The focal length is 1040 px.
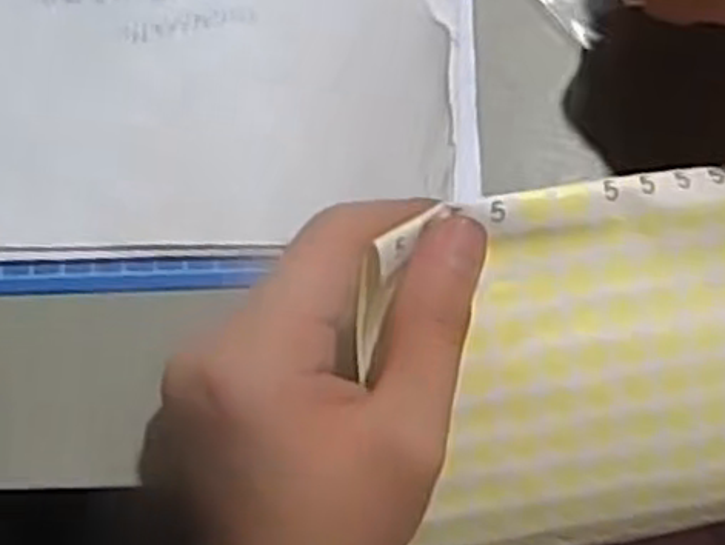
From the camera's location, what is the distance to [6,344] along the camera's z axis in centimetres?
34.1

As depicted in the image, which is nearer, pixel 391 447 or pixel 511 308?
pixel 391 447

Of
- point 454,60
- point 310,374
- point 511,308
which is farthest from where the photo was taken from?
point 454,60

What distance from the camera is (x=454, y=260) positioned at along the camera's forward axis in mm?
284

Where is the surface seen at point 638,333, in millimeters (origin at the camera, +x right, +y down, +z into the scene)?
(82, 18, 304)

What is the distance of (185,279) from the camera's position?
34.0 cm

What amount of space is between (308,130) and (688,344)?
138 millimetres

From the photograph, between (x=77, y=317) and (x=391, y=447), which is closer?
(x=391, y=447)

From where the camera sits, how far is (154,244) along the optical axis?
0.345m

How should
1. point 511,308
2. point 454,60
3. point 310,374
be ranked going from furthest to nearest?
point 454,60, point 511,308, point 310,374

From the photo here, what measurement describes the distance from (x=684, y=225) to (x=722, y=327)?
0.033m

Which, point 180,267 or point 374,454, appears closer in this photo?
point 374,454

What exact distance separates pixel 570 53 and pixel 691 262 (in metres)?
0.088

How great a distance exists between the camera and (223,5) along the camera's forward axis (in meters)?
0.354

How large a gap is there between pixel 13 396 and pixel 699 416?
21.7 cm

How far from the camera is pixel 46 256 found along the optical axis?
0.346 metres

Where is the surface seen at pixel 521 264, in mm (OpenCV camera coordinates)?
(46, -2, 297)

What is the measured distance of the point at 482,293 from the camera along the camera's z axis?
0.973ft

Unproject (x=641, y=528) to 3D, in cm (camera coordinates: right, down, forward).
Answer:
(9.0, 8.3, 32.9)

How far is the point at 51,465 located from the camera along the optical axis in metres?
0.336

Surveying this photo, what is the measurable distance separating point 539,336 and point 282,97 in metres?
0.118

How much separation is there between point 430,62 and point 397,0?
26 mm

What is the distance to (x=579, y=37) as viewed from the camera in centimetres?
35.1
